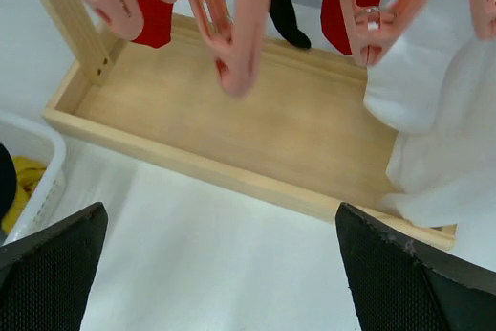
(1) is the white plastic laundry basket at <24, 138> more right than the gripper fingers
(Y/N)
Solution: N
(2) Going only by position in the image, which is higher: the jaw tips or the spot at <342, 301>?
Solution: In the image, the jaw tips appear higher than the spot at <342, 301>.
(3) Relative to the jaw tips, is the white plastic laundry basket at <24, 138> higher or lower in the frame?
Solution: The white plastic laundry basket at <24, 138> is higher in the frame.
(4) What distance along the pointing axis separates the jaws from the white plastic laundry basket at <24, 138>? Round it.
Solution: That'd be 0.25m.
